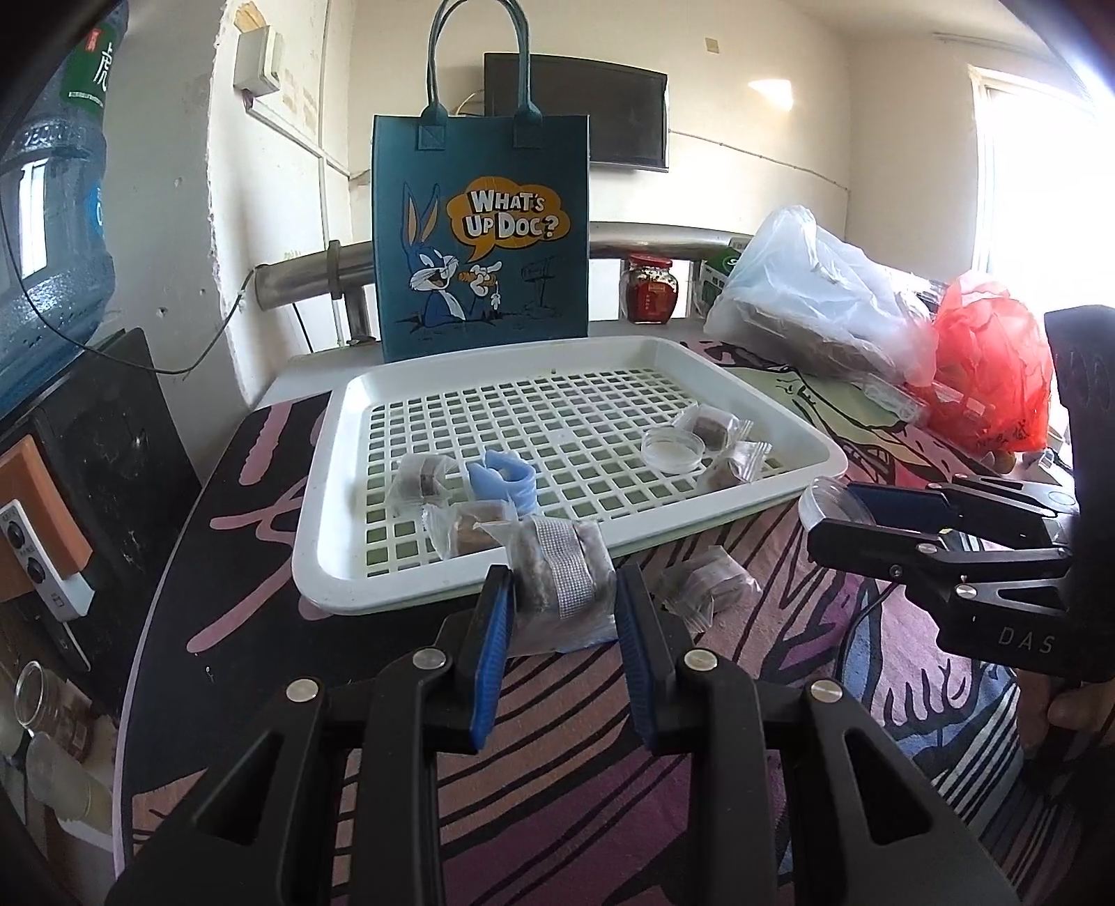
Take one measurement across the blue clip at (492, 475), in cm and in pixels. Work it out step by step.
Real size ≈ 4.0 cm
Edges: (467, 465), (537, 493)
Size in pixels = √((537 - 467)² + (493 - 465)²) = 75 px
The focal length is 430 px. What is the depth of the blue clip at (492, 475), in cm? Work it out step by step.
Depth = focal length · real size / size in pixels = 430 · 4.0 / 75 = 22.9 cm
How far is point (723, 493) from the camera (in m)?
0.193
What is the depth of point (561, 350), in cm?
37.5
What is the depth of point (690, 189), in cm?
151.0
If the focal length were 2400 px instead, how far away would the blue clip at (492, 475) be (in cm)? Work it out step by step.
Depth = focal length · real size / size in pixels = 2400 · 4.0 / 75 = 128.0 cm
